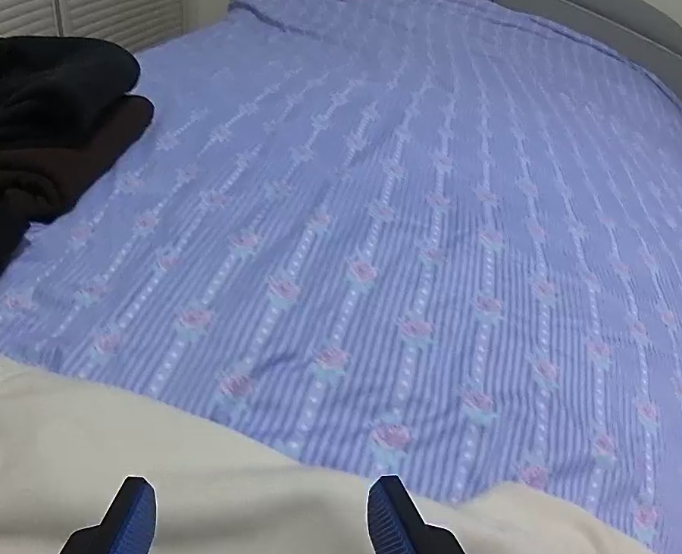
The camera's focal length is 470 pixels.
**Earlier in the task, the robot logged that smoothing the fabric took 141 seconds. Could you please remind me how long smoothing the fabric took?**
141 seconds

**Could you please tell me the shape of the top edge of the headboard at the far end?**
The top edge of the headboard is gently curved.

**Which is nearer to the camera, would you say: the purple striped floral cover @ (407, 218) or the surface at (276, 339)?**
The surface at (276, 339).

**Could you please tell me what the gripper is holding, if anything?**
The gripper's jaws are open and do not appear to be holding anything.

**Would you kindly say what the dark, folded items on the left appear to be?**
They appear to be a stack of folded dark cloths or garments.

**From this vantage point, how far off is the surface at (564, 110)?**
87.5 centimetres.

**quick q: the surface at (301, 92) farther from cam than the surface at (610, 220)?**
Yes.

